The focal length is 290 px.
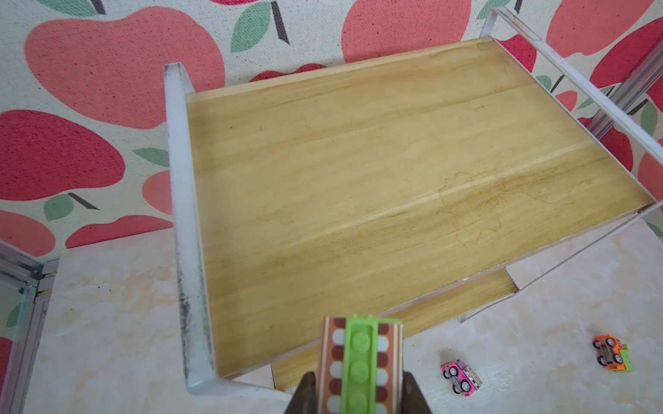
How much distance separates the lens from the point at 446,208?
7.04 inches

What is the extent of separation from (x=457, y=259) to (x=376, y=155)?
8.5 cm

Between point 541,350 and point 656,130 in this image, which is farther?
point 656,130

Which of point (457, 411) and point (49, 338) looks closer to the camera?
point (457, 411)

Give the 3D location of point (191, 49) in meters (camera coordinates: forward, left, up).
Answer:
(0.355, 0.158, 0.167)

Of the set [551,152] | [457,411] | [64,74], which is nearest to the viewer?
[551,152]

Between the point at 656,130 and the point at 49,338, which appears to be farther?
the point at 656,130

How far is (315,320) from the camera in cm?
14.5

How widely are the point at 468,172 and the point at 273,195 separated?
5.18 inches

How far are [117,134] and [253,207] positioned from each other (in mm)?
339

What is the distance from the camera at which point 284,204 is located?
0.598ft

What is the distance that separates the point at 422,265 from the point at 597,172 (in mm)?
152

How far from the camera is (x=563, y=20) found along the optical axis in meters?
0.437

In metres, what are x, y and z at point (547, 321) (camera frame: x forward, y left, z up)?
(0.451, -0.365, -0.181)

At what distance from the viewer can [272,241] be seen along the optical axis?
169mm

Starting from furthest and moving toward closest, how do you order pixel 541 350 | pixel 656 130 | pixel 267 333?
pixel 656 130 > pixel 541 350 > pixel 267 333

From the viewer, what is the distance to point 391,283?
154 millimetres

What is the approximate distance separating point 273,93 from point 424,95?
0.396 ft

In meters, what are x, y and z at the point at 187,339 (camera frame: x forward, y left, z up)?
(0.122, 0.058, -0.051)

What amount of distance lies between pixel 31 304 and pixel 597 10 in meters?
1.029

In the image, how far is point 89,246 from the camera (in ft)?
1.817

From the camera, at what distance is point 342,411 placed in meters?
0.078

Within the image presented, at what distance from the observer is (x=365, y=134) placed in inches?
8.35
